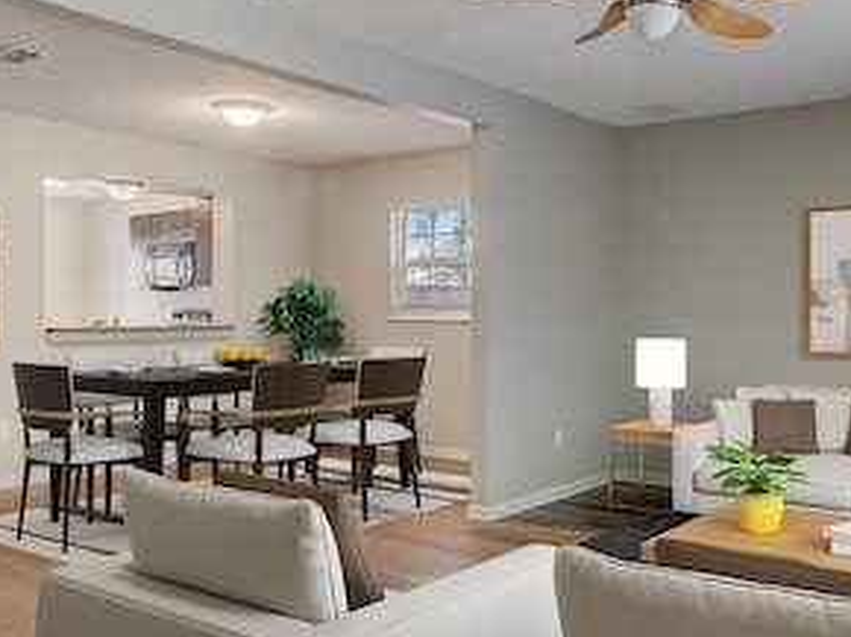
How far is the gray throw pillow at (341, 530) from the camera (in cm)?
193.9
